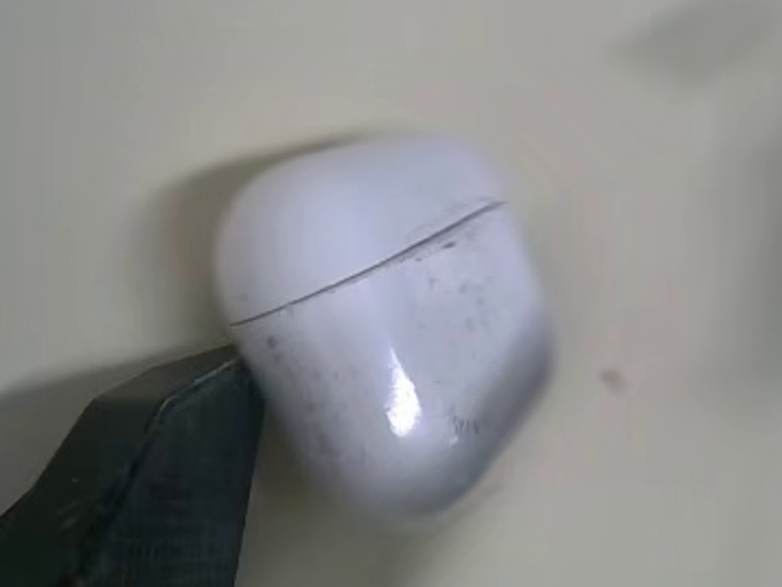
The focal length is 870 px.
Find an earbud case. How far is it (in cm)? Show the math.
Location: (382, 318)
Edge pixels: (314, 154), (477, 481)
Apparent size = √((477 − 314)² + (481 − 154)²) = 365 px
Real size ≈ 4.1 cm
Distance = focal length × real size / apparent size = 870 × 4.1 / 365 = 9.8 cm
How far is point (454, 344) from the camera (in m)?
0.097
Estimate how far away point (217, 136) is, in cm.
10.6
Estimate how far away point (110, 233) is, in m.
0.093
